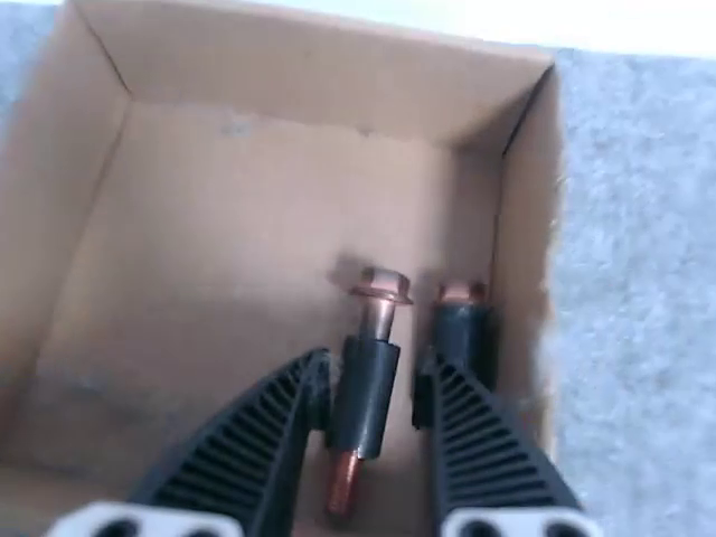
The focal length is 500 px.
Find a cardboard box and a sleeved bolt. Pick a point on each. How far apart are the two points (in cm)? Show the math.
Cardboard box: pixel (303, 66), depth ≈ 17.2 cm
Sleeved bolt: pixel (363, 397), depth ≈ 15.5 cm
Difference in the image plane ≈ 11.0 cm
Depth difference = 17.2 - 15.5 = 1.7 cm
Distance = √(difference in the image plane² + depth difference²) = √(11.0² + 1.7²) = 11.1 cm
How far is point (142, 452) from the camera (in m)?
0.16
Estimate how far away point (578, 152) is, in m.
0.21
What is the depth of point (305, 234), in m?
0.19
